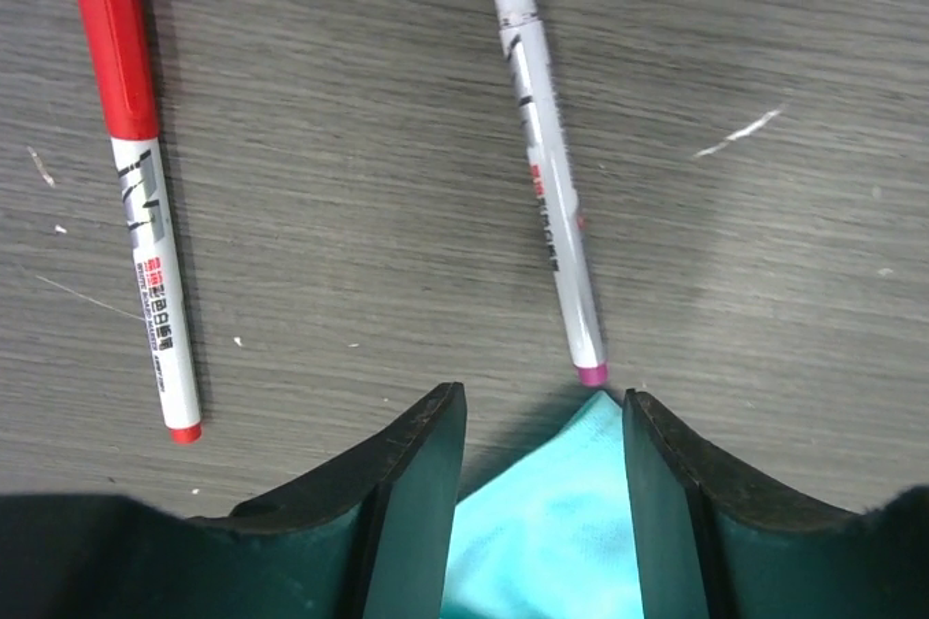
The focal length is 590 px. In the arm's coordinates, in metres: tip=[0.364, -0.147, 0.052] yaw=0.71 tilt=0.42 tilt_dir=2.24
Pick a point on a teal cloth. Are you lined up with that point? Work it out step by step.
Teal cloth: pixel (543, 599)
Where the gripper would land: (539, 338)
Gap right in the image: about 0.000 m
Gap up in the image: about -0.110 m
Image right, in the arm's axes = (cos(yaw), sin(yaw)) = (cos(0.71), sin(0.71)) = (0.758, 0.652)
Image up, in the arm's axes = (-sin(yaw), cos(yaw)) = (-0.652, 0.758)
Move = gap right * image right + gap up * image up = 0.000 * (0.758, 0.652) + (-0.110) * (-0.652, 0.758) = (0.072, -0.083) m
Target = tip + move = (0.364, -0.147) + (0.072, -0.083) = (0.436, -0.230) m
Distance to move = sqrt(0.072^2 + (-0.083)^2) = 0.110 m
Lined up (within 0.02 m)? 0.110 >= 0.02, so no
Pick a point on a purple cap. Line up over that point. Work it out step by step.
Purple cap: pixel (591, 375)
Where the gripper would land: (539, 338)
Gap right in the image: about 0.015 m
Gap up in the image: about -0.008 m
Image right, in the arm's axes = (cos(yaw), sin(yaw)) = (cos(0.71), sin(0.71)) = (0.758, 0.652)
Image up, in the arm's axes = (-sin(yaw), cos(yaw)) = (-0.652, 0.758)
Move = gap right * image right + gap up * image up = 0.015 * (0.758, 0.652) + (-0.008) * (-0.652, 0.758) = (0.017, 0.004) m
Target = tip + move = (0.364, -0.147) + (0.017, 0.004) = (0.381, -0.143) m
Distance to move = sqrt(0.017^2 + 0.004^2) = 0.017 m
Lined up before moving (within 0.02 m)? 0.017 < 0.02, so yes
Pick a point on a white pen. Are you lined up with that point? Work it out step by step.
White pen: pixel (522, 33)
Where the gripper would land: (539, 338)
Gap right in the image: about -0.003 m
Gap up in the image: about 0.084 m
Image right, in the arm's axes = (cos(yaw), sin(yaw)) = (cos(0.71), sin(0.71)) = (0.758, 0.652)
Image up, in the arm's axes = (-sin(yaw), cos(yaw)) = (-0.652, 0.758)
Move = gap right * image right + gap up * image up = -0.003 * (0.758, 0.652) + 0.084 * (-0.652, 0.758) = (-0.057, 0.062) m
Target = tip + move = (0.364, -0.147) + (-0.057, 0.062) = (0.307, -0.085) m
Distance to move = sqrt((-0.057)^2 + 0.062^2) = 0.084 m
Lined up (within 0.02 m)? 0.084 >= 0.02, so no
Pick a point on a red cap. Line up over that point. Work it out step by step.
Red cap: pixel (115, 55)
Where the gripper would land: (539, 338)
Gap right in the image: about -0.098 m
Gap up in the image: about 0.080 m
Image right, in the arm's axes = (cos(yaw), sin(yaw)) = (cos(0.71), sin(0.71)) = (0.758, 0.652)
Image up, in the arm's axes = (-sin(yaw), cos(yaw)) = (-0.652, 0.758)
Move = gap right * image right + gap up * image up = -0.098 * (0.758, 0.652) + 0.080 * (-0.652, 0.758) = (-0.126, -0.003) m
Target = tip + move = (0.364, -0.147) + (-0.126, -0.003) = (0.238, -0.150) m
Distance to move = sqrt((-0.126)^2 + (-0.003)^2) = 0.126 m
Lined up before moving (within 0.02 m)? 0.126 >= 0.02, so no
